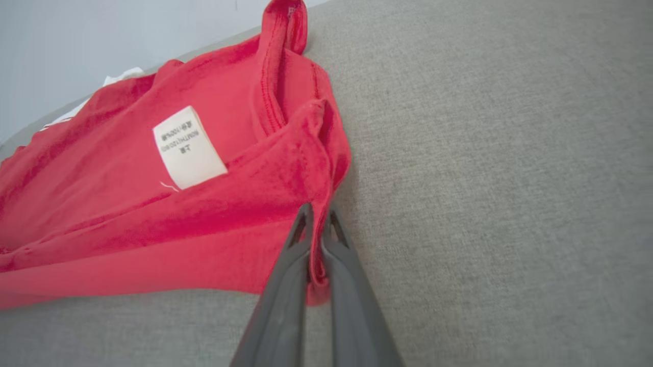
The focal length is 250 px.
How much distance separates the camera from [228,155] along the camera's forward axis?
176mm

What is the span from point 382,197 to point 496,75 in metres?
0.114

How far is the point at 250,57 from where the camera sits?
228 mm

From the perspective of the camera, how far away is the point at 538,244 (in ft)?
0.351

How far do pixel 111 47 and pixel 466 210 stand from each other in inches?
30.18

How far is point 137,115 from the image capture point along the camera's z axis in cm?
22.5

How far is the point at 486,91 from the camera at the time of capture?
153mm

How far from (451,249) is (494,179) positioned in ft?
0.146

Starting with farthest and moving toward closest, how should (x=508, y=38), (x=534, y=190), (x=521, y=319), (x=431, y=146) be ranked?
1. (x=508, y=38)
2. (x=431, y=146)
3. (x=534, y=190)
4. (x=521, y=319)

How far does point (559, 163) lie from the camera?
0.120 meters

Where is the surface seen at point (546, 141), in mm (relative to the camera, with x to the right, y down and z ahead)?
(115, -32, 127)

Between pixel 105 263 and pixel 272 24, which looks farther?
pixel 272 24

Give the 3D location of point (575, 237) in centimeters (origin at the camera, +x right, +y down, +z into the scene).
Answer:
(10.8, 1.5, 10.4)

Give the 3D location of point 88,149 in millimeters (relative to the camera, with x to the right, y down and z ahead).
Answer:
(-223, -50, 225)

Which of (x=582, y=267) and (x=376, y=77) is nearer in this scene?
(x=582, y=267)

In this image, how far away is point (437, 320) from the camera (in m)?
0.104

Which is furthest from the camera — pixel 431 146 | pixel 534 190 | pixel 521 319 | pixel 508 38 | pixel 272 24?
pixel 272 24

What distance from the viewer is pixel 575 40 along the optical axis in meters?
0.158

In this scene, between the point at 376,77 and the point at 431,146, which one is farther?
the point at 376,77

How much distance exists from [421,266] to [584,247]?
0.068m

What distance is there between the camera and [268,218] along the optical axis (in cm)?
13.5

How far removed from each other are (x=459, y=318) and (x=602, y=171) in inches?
3.91

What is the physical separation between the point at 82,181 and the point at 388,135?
0.263 m
